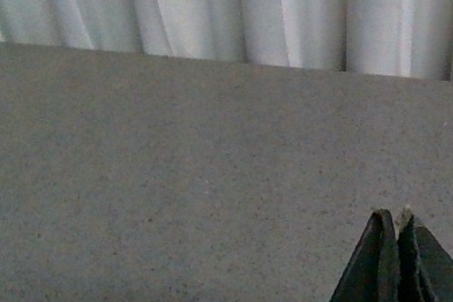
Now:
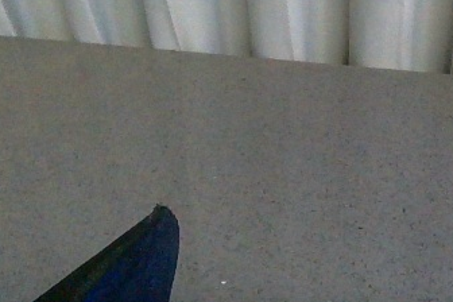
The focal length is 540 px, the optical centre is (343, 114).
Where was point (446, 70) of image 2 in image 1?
[446, 77]
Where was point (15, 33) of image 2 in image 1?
[3, 38]
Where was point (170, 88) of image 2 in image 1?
[162, 96]
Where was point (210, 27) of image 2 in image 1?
[204, 32]
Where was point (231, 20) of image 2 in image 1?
[225, 25]
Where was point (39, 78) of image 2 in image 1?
[27, 86]
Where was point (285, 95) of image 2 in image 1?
[280, 103]
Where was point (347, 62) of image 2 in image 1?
[344, 68]
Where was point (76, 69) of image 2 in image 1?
[65, 75]
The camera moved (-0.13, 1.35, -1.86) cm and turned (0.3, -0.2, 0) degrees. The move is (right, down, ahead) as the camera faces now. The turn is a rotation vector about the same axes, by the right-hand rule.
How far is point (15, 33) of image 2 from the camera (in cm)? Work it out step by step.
Match in image 1: (3, 38)
Lens distortion: small
Corrected for the turn = (3, 38) rotated by (-0.3, 0.2, 0) degrees = (6, 41)
Shift in x = 6 − 15 = -9 px, too small to triangulate
Depth ≈ 76.8 cm
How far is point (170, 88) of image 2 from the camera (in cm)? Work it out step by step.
Match in image 1: (162, 96)
Lens distortion: small
Corrected for the turn = (162, 96) rotated by (-0.3, 0.2, 0) degrees = (164, 99)
Shift in y = 99 − 88 = 11 px
Pixels from centre = 99 − 114 = -15 px
Depth = (focal length × move down − pixels from centre × move ahead) ÷ shift = (540 × 1.35 − (-15) × (-1.86)) ÷ 11 = (729 − 27.9) ÷ 11 = 701.1 ÷ 11 = 63.7 cm
